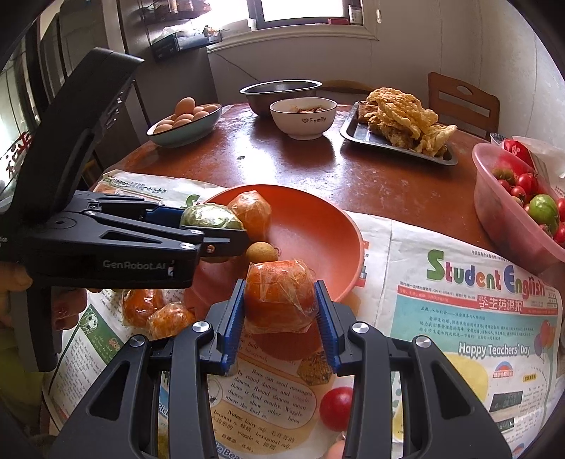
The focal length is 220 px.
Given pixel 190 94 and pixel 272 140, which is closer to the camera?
pixel 272 140

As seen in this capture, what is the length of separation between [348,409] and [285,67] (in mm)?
1248

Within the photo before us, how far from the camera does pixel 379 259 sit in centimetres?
17.0

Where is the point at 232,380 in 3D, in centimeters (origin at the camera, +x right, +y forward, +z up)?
(-3.3, 12.0, -10.0)

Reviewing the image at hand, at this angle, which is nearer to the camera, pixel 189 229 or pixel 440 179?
pixel 189 229

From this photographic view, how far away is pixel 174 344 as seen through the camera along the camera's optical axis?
63 mm

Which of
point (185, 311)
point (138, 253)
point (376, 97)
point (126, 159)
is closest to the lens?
point (138, 253)

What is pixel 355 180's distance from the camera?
0.831 ft

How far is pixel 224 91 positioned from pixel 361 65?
30.14 inches

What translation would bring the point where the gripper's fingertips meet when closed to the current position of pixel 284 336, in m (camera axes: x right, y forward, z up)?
(0.002, 0.009, -0.035)

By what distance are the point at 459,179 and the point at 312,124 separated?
24.9 cm

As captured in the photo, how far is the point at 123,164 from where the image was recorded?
0.418 meters

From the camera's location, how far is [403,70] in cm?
72.1

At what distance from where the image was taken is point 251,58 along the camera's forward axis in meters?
0.871

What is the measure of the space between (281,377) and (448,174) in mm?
341

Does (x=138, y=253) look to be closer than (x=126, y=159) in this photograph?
Yes

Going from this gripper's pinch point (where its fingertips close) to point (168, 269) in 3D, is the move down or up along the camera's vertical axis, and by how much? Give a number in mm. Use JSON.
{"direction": "up", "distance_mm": 21}

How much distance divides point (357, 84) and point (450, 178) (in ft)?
2.988

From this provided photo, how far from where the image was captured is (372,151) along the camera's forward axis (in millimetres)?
300

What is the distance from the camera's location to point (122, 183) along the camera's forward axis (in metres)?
0.318

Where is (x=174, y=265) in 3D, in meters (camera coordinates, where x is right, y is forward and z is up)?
(-0.044, 0.083, -0.014)

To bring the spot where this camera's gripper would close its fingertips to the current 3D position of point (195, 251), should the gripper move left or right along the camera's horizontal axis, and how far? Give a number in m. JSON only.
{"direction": "left", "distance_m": 0.037}

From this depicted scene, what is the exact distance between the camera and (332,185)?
249 mm

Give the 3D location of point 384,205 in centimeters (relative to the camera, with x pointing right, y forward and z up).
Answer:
(11.4, 21.8, 3.1)

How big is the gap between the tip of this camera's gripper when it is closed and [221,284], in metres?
0.060

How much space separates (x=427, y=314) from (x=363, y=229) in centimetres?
9.7

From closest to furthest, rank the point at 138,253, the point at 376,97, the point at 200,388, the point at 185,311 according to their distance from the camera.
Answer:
the point at 200,388, the point at 138,253, the point at 185,311, the point at 376,97
